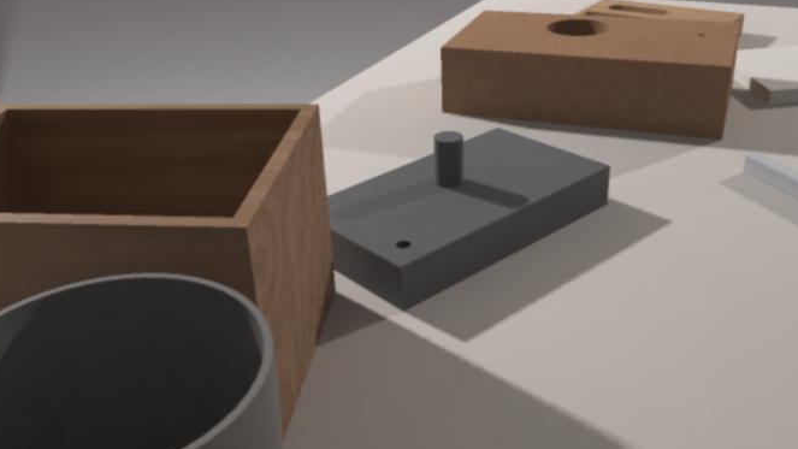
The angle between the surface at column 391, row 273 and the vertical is 0 degrees.
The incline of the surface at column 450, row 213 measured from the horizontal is 0 degrees.
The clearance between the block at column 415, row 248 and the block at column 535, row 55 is 72 millimeters.
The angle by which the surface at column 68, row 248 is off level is 90 degrees.
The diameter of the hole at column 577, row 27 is 44 millimeters.
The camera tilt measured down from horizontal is 28 degrees.
